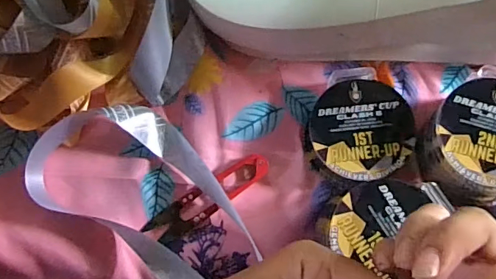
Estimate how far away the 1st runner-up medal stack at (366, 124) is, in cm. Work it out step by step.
Edge pixels: (304, 130), (415, 130)
Real size ≈ 8.2 cm
Size in the image = 415 - 304 = 111 px
Focal length ≈ 450 px
Distance from the camera = focal length · real size / size in the image = 450 · 8.2 / 111 = 33.2 cm
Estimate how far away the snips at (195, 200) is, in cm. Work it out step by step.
Edge pixels: (153, 238), (263, 158)
Real size ≈ 10.0 cm
Size in the image = √((263 - 153)² + (238 - 158)²) = 136 px
Distance from the camera = focal length · real size / size in the image = 450 · 10.0 / 136 = 33.1 cm
